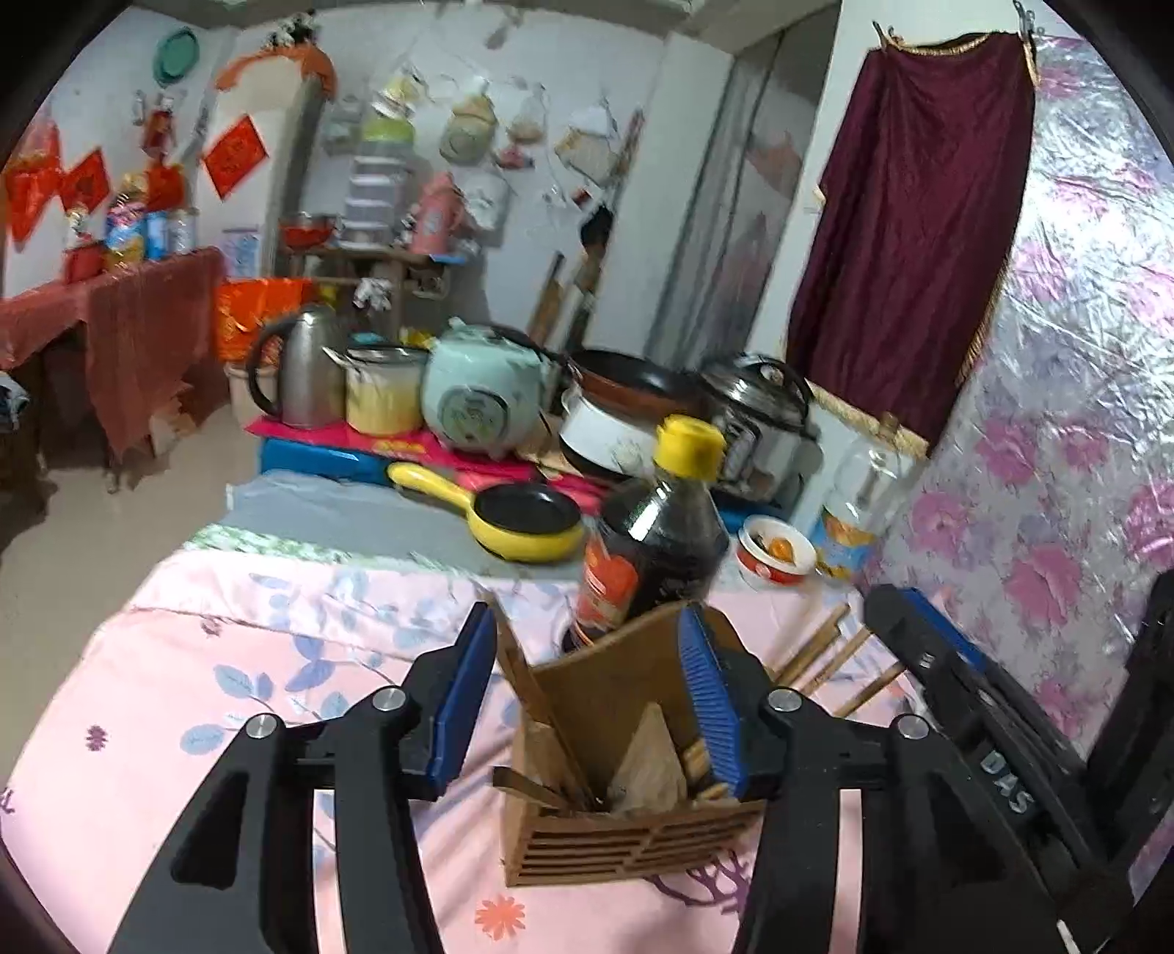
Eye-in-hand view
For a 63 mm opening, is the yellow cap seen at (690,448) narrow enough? yes
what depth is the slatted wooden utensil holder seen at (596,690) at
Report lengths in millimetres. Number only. 208
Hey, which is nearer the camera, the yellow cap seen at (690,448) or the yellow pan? yellow cap
